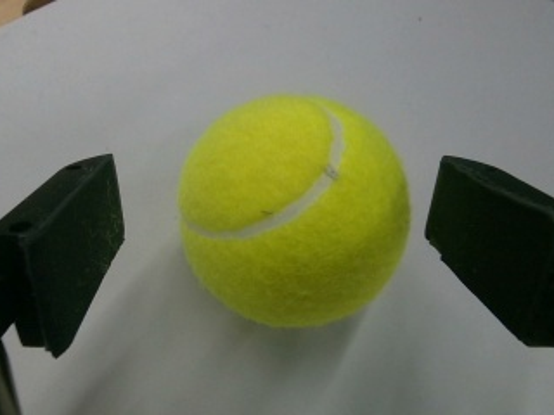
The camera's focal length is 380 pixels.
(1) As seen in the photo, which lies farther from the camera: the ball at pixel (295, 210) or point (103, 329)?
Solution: Point (103, 329).
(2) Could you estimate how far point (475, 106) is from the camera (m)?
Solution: 0.214 m.
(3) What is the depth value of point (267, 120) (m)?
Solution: 0.089 m.
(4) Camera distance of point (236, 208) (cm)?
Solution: 8.4 cm.
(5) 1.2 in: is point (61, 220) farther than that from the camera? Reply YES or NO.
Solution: YES.
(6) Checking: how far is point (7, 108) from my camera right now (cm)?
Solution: 14.7 cm.
